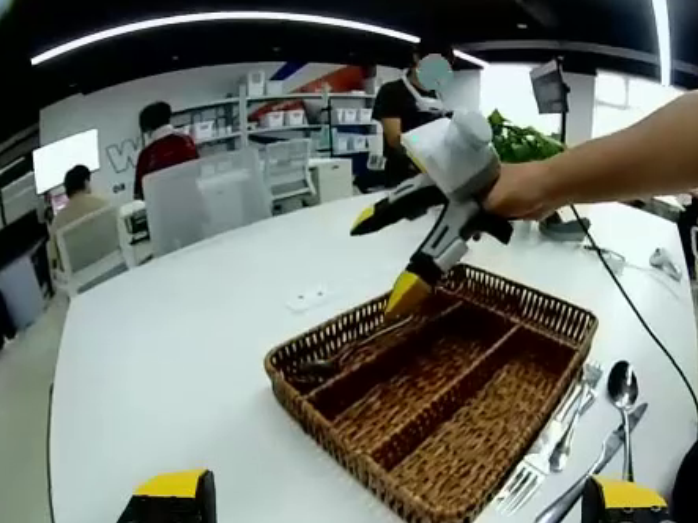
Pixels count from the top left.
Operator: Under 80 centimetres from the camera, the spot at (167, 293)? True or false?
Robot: true
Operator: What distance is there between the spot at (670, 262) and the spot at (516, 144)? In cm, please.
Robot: 52.1 centimetres
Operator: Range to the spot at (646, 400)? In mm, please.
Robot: 250 millimetres
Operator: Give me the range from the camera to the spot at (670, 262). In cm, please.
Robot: 56.4 centimetres
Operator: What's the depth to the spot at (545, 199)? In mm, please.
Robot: 273 millimetres
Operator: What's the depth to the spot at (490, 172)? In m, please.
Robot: 0.288 metres
